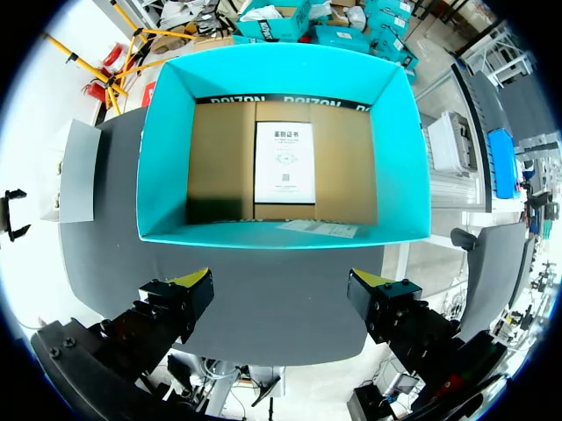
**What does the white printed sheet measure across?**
~0.113 metres

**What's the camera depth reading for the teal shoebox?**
~0.238 metres

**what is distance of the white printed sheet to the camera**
~0.347 metres

